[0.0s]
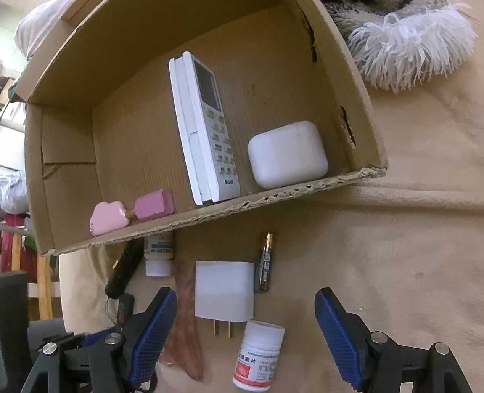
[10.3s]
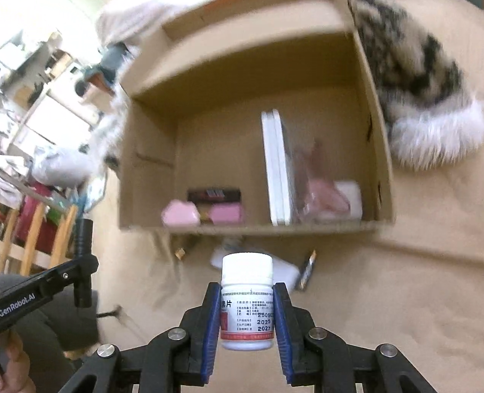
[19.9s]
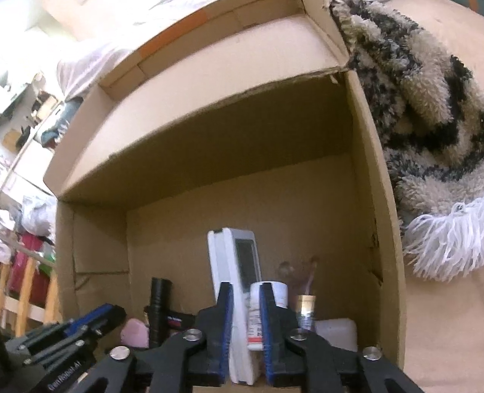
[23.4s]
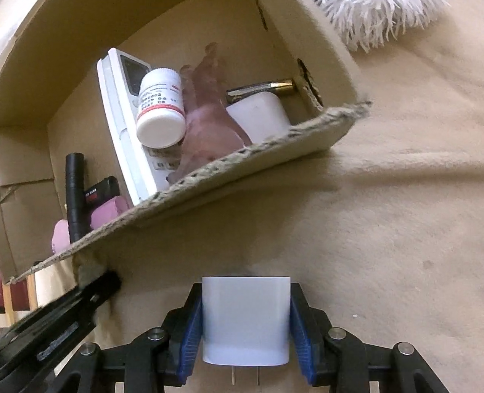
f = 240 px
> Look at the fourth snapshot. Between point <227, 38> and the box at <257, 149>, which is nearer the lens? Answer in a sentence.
Depth-wise, of the box at <257, 149> and point <227, 38>, the nearer is the box at <257, 149>.
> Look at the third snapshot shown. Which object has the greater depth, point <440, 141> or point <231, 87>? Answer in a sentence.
Of the pair point <440, 141> and point <231, 87>, the one farther out is point <440, 141>.
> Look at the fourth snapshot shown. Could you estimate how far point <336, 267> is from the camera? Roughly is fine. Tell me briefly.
The distance between the lens and point <336, 267> is 11 centimetres.
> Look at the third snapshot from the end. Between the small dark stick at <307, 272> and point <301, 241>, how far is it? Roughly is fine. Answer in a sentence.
Going straight from point <301, 241> to the small dark stick at <307, 272> covers 3 centimetres.
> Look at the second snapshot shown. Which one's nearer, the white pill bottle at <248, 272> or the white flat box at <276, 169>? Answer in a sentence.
When the white pill bottle at <248, 272> and the white flat box at <276, 169> are compared by distance to the camera, the closer is the white pill bottle.
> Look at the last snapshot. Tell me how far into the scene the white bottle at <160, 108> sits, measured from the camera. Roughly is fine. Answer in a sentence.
The distance between the lens and the white bottle at <160, 108> is 11 centimetres.
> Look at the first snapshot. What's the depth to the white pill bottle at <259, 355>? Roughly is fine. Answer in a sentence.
The camera sees the white pill bottle at <259, 355> at a depth of 12 centimetres.
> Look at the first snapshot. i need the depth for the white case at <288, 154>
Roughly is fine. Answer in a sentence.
Judging by eye, the white case at <288, 154> is 16 centimetres from the camera.
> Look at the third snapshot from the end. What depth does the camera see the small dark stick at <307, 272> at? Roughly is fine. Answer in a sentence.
The camera depth at the small dark stick at <307, 272> is 22 centimetres.
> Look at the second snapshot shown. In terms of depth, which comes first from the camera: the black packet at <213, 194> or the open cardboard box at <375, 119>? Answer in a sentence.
Weighing the black packet at <213, 194> against the open cardboard box at <375, 119> for camera distance, the nearer is the open cardboard box.
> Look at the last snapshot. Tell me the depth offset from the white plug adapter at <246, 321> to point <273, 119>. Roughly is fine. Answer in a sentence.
The difference in camera distance, point <273, 119> minus the white plug adapter at <246, 321>, is 3 centimetres.
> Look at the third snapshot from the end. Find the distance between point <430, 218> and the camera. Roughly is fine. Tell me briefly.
Point <430, 218> has a depth from the camera of 19 centimetres.
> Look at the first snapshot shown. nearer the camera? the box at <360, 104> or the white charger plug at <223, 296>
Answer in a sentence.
Between the box at <360, 104> and the white charger plug at <223, 296>, the one that comes first in depth is the box.
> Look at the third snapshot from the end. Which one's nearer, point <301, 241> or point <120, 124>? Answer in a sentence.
Weighing point <301, 241> against point <120, 124> for camera distance, the nearer is point <301, 241>.
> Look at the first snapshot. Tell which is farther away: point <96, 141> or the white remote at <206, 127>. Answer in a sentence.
Comparing how far point <96, 141> and the white remote at <206, 127> are from the camera, the farther is point <96, 141>.
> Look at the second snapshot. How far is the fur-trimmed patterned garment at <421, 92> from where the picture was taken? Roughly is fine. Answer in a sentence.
The fur-trimmed patterned garment at <421, 92> lies at roughly 21 centimetres from the camera.
